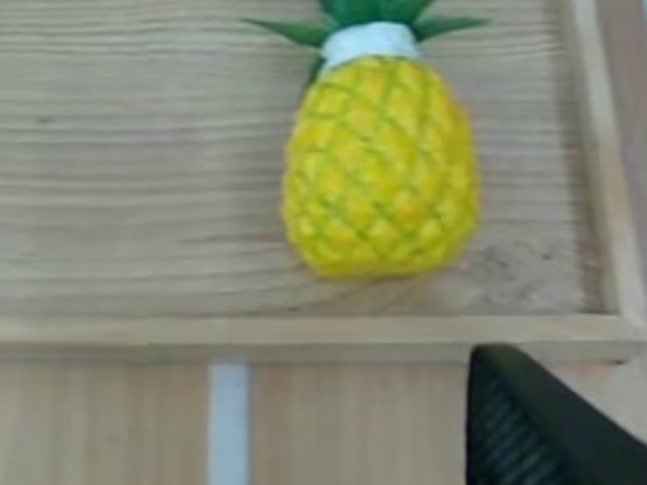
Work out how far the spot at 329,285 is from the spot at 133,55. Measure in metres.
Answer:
My estimate is 0.109 metres.
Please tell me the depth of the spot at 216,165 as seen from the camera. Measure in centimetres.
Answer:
It's about 32.0 centimetres away.
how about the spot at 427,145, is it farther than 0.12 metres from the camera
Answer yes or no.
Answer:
yes
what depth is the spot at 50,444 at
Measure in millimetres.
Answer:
296 millimetres.
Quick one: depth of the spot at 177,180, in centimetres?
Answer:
The camera is 31.7 centimetres from the spot at 177,180.
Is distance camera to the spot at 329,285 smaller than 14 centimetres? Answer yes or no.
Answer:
no
